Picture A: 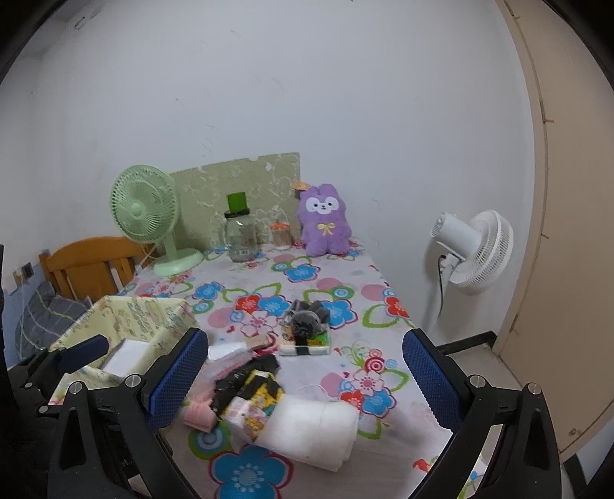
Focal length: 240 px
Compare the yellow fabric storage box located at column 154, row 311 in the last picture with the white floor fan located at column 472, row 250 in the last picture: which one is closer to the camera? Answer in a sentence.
Depth-wise, of the yellow fabric storage box located at column 154, row 311 in the last picture and the white floor fan located at column 472, row 250 in the last picture, the nearer is the yellow fabric storage box.

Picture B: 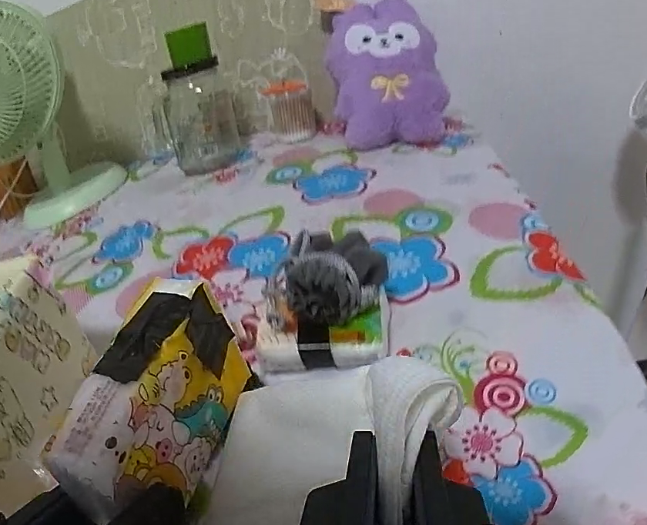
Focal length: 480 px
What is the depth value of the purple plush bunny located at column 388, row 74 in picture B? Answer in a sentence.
Looking through the camera, the purple plush bunny located at column 388, row 74 in picture B is about 521 millimetres away.

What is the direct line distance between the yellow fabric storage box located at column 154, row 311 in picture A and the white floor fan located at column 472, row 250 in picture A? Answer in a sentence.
Between the yellow fabric storage box located at column 154, row 311 in picture A and the white floor fan located at column 472, row 250 in picture A, the distance is 790 millimetres.

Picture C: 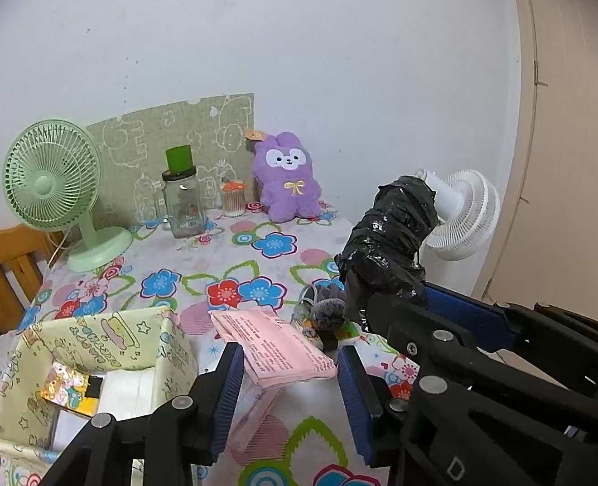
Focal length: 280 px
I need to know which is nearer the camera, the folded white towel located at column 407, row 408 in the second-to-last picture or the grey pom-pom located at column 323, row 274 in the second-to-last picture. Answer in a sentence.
The folded white towel located at column 407, row 408 in the second-to-last picture and the grey pom-pom located at column 323, row 274 in the second-to-last picture differ in depth, and the closer of them is the folded white towel.

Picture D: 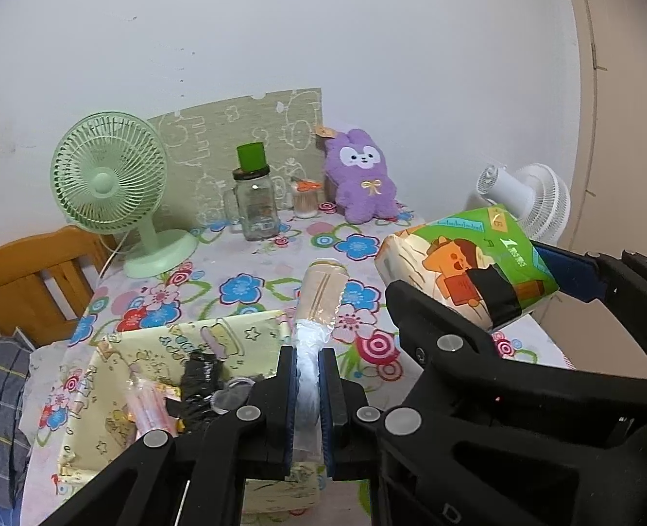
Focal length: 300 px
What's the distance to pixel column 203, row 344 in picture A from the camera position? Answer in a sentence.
The distance from the camera to pixel column 203, row 344 in picture A is 100 millimetres.

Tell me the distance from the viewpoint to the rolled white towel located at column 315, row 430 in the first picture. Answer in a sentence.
The camera sees the rolled white towel located at column 315, row 430 in the first picture at a depth of 184 millimetres.

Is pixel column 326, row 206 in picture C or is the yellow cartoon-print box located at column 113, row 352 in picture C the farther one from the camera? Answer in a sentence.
Comparing the yellow cartoon-print box located at column 113, row 352 in picture C and pixel column 326, row 206 in picture C, the more distant object is pixel column 326, row 206 in picture C.

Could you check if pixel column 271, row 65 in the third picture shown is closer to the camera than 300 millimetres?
No

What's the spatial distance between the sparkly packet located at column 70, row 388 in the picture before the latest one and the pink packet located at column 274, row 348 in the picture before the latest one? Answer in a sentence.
In the real scene, the sparkly packet located at column 70, row 388 in the picture before the latest one and the pink packet located at column 274, row 348 in the picture before the latest one are separated by 257 millimetres, point to point.

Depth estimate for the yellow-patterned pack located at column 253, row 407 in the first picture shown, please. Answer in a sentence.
The range from the camera to the yellow-patterned pack located at column 253, row 407 in the first picture shown is 193 millimetres.

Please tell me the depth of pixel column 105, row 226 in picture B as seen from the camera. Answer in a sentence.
Relative to the camera, pixel column 105, row 226 in picture B sits at a depth of 509 millimetres.

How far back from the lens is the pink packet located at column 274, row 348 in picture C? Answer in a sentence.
The range from the camera to the pink packet located at column 274, row 348 in picture C is 121 millimetres.

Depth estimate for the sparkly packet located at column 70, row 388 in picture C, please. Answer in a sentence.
The sparkly packet located at column 70, row 388 in picture C appears at a camera distance of 187 millimetres.

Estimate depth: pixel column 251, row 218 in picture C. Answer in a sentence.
The depth of pixel column 251, row 218 in picture C is 625 millimetres.

